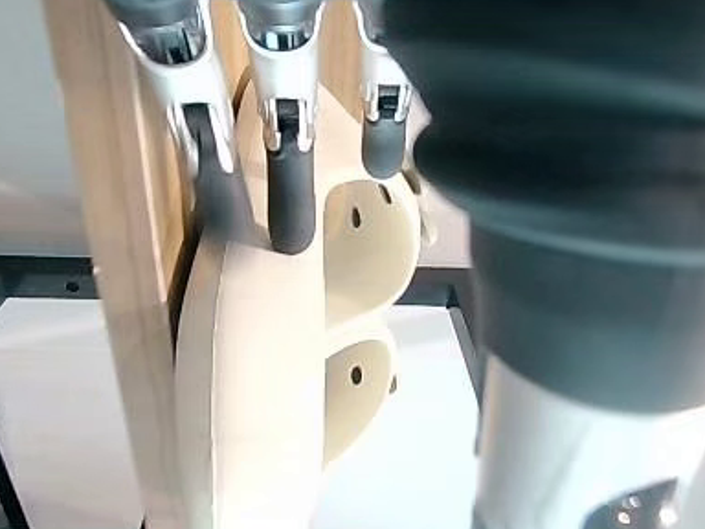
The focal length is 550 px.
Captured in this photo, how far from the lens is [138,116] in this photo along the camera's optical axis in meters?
0.092

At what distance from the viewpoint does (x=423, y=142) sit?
0.066 m

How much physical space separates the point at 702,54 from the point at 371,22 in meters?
0.033

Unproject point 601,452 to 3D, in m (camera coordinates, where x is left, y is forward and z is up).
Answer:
(-0.023, 0.054, -0.018)

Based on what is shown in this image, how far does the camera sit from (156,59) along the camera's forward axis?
0.087 meters

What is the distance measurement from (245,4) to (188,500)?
10.5 centimetres

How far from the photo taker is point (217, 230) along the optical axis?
120 millimetres

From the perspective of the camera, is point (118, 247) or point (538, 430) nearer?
point (538, 430)

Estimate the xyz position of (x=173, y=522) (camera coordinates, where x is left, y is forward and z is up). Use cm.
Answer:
(4.4, 13.3, -6.3)

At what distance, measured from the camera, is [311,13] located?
0.086 meters

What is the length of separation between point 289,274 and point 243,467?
1.73 inches

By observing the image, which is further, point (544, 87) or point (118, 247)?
point (118, 247)

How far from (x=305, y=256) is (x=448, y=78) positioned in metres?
0.076

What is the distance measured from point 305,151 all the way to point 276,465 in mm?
70

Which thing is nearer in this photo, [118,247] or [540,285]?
[540,285]

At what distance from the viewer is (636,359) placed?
5.2cm

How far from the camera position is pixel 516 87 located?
0.052 m

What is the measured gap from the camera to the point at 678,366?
0.169 ft

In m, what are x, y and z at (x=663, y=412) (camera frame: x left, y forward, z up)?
(-0.028, 0.051, -0.013)

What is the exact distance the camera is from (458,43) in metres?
0.053

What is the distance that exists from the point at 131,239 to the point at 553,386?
0.080 meters
